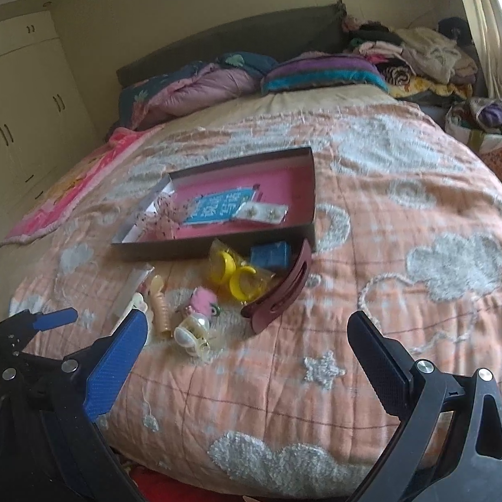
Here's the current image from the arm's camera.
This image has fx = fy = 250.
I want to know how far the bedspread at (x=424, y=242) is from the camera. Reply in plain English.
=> Seen from the camera, the bedspread lies at a depth of 0.235 meters.
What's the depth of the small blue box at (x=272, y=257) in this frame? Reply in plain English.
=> The small blue box at (x=272, y=257) has a depth from the camera of 0.258 meters.
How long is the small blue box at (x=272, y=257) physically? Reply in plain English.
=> The maximum extent of the small blue box at (x=272, y=257) is roughly 0.044 meters.
